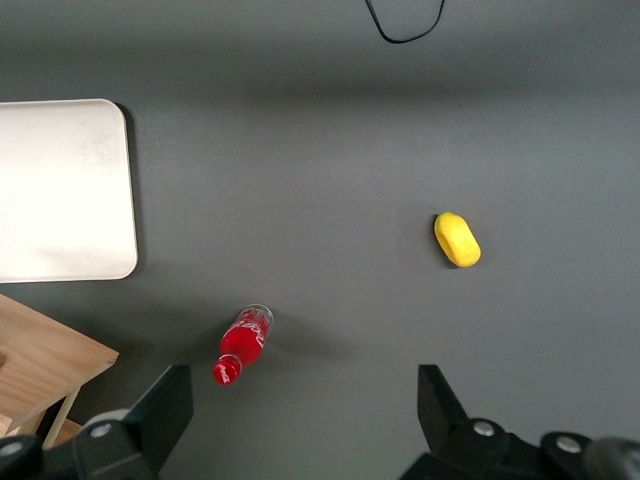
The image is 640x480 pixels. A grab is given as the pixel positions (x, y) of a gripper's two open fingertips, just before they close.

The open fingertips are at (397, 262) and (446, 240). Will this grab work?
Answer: No

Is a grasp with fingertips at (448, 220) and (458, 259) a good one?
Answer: No

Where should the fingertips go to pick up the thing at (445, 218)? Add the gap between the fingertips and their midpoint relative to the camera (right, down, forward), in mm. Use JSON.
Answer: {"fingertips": [[435, 249], [471, 229]], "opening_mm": 61, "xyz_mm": [191, -1, 570]}

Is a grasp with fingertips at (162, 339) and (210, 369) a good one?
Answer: No

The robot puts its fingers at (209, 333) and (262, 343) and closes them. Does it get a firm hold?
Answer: No

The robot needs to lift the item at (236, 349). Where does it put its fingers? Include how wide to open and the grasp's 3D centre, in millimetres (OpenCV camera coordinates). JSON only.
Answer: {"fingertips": [[209, 356], [253, 365]], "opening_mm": 52, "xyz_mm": [-108, 141, 449]}

